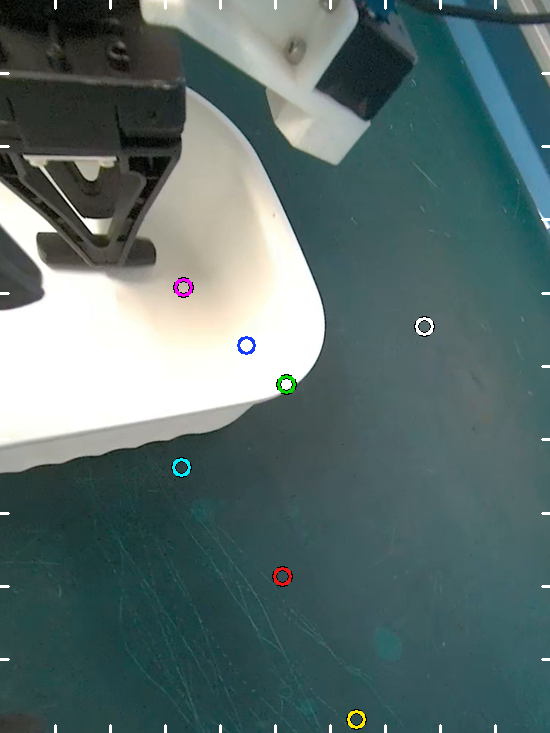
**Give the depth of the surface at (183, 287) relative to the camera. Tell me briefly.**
Roughly 11.6 in.

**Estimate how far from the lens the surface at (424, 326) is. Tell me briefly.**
Close to 14.9 in.

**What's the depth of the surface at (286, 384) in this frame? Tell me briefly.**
About 8.6 in.

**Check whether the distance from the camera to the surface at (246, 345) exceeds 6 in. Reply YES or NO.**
YES

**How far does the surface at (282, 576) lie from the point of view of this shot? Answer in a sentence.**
It's about 9.4 in away.

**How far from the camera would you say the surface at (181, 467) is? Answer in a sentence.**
I'd estimate 9.7 in.

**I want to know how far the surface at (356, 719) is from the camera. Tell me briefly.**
Close to 8.5 in.

